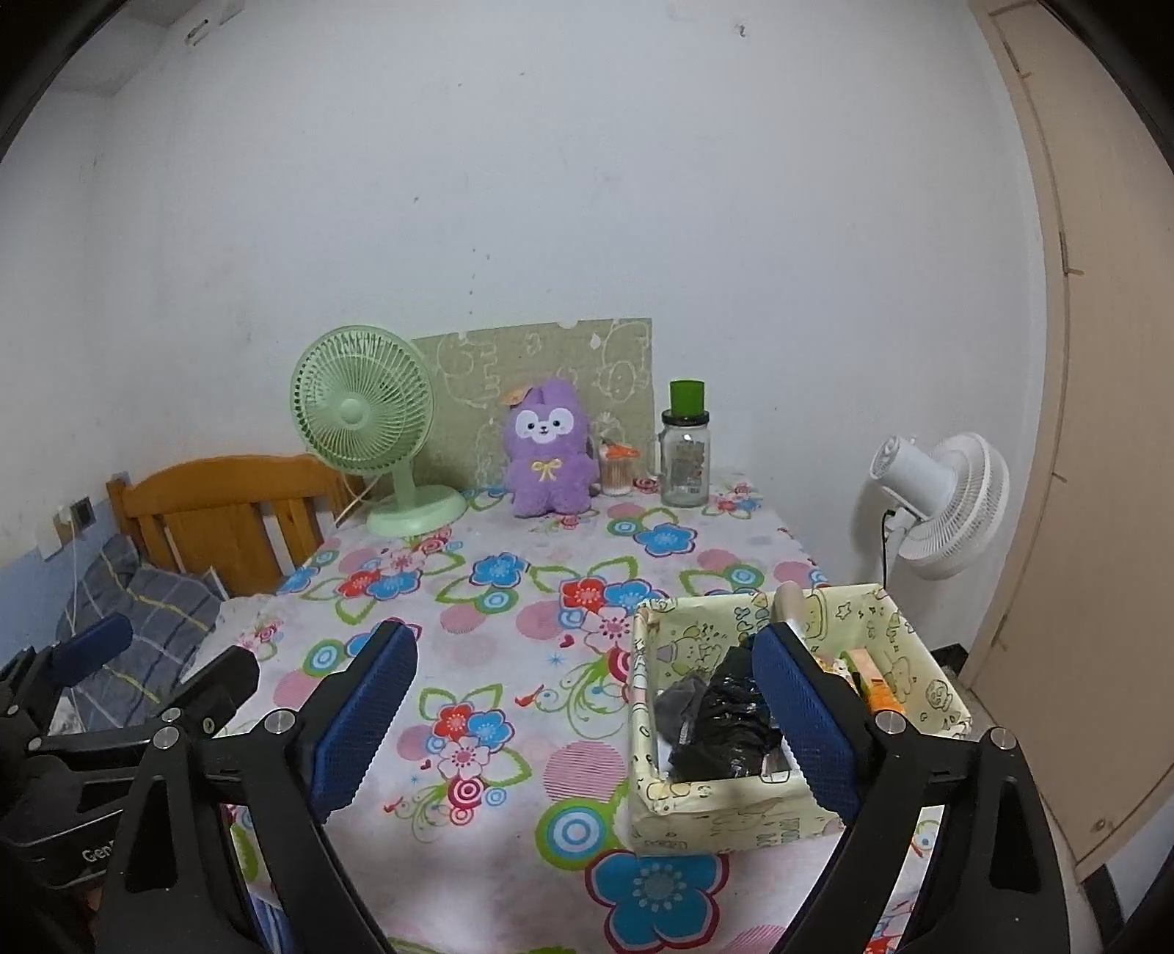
The fluffy purple plush toy has a width of 12.8cm.
In camera coordinates, the fluffy purple plush toy has a depth of 66.6cm.
Measured from the camera, the pale yellow printed fabric box is 31.2cm away.
